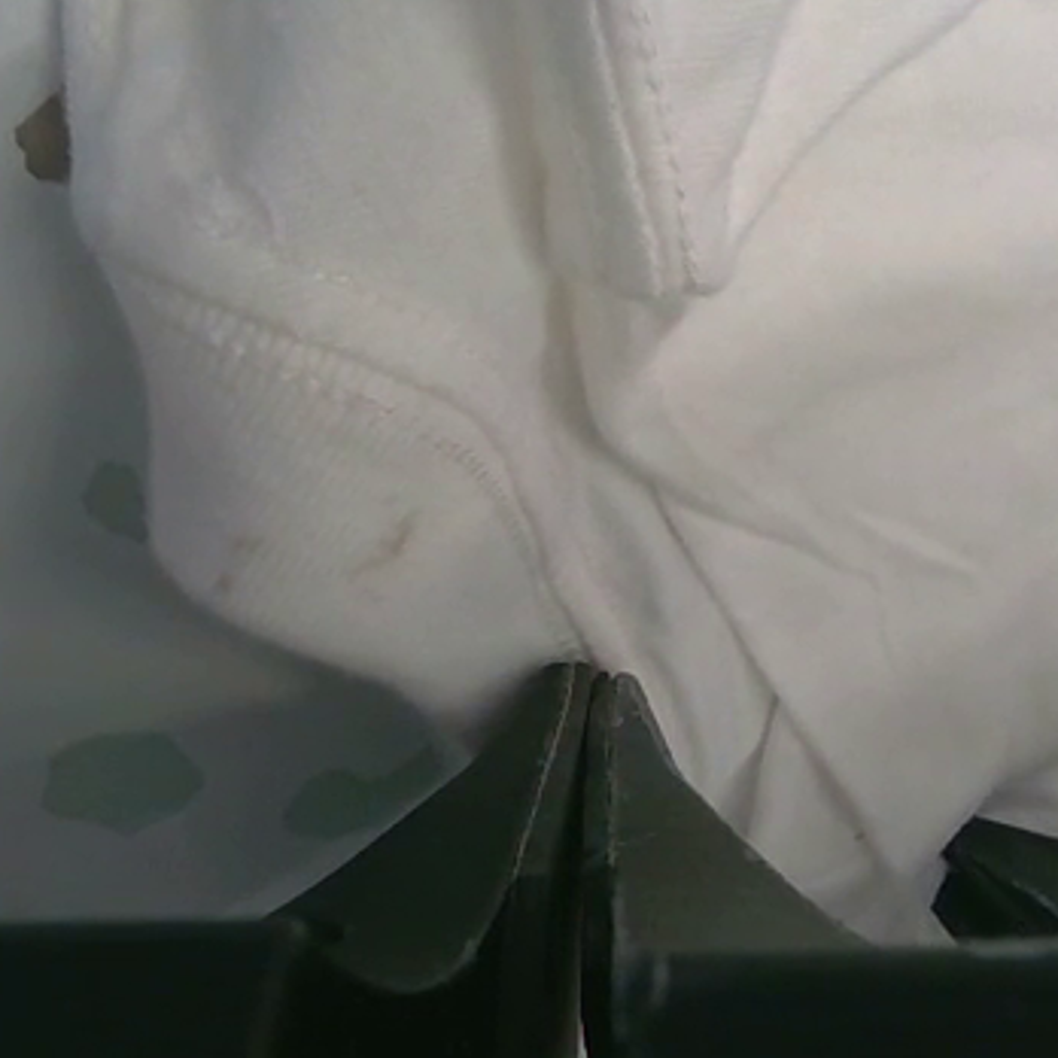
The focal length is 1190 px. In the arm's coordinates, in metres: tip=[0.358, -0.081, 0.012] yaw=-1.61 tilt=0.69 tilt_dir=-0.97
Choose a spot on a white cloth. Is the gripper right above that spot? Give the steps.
White cloth: at (874, 253)
Going straight down, the gripper lands at: (589, 688)
Error right in the image ~ 0.034 m
Error up in the image ~ 0.052 m
Image right, in the arm's axes = (cos(yaw), sin(yaw)) = (cos(-1.61), sin(-1.61)) = (-0.039, -0.999)
Image up, in the arm's axes = (-sin(yaw), cos(yaw)) = (0.999, -0.039)
Move = error right * image right + error up * image up = 0.034 * (-0.039, -0.999) + 0.052 * (0.999, -0.039) = (0.051, -0.036) m
New position = tip + move = (0.358, -0.081) + (0.051, -0.036) = (0.409, -0.117) m
Distance to move = sqrt(0.051**2 + (-0.036)**2) = 0.062 m
Lined up (within 0.02 m)? 0.062 >= 0.02, so no
